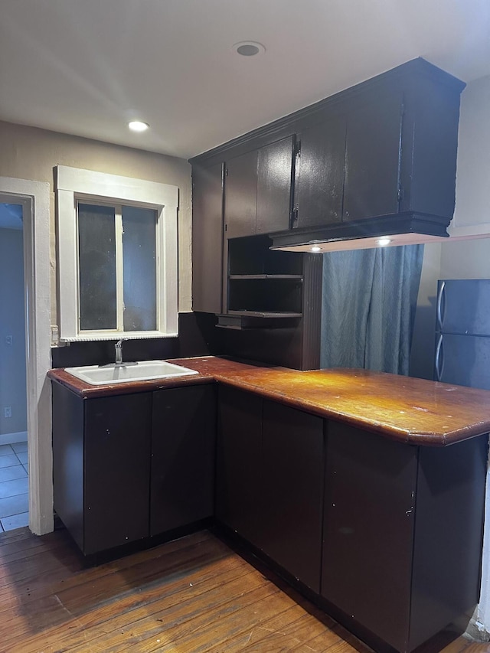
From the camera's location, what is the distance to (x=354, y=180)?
2.01 meters

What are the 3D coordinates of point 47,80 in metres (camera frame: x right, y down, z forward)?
(-0.85, -1.06, 1.94)

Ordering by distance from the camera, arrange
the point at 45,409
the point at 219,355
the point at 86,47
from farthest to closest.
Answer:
the point at 219,355 > the point at 45,409 > the point at 86,47

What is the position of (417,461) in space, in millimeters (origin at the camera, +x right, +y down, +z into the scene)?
(591, 462, 1539)

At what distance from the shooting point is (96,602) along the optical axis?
2.02 meters

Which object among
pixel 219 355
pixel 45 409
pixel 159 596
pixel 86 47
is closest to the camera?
pixel 86 47

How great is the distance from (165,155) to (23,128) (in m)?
0.87

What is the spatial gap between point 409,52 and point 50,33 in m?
1.32

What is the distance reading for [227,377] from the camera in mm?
2477

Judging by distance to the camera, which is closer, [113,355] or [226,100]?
[226,100]

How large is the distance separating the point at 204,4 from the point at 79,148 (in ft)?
4.95

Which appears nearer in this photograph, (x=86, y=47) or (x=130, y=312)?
(x=86, y=47)

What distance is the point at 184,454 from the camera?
2.49 m

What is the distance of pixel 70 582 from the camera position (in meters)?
2.17

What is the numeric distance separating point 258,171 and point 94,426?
65.4 inches

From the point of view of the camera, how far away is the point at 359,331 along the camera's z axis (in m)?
3.48

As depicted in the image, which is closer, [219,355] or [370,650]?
[370,650]

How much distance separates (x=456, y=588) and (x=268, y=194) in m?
2.06

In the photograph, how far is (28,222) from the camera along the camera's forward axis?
257 centimetres

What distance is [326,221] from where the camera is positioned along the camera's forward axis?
85.0 inches

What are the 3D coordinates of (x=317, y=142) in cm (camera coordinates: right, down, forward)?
(36, -91, 221)

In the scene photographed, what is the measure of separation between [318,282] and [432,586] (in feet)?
5.51

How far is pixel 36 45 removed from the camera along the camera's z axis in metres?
1.67
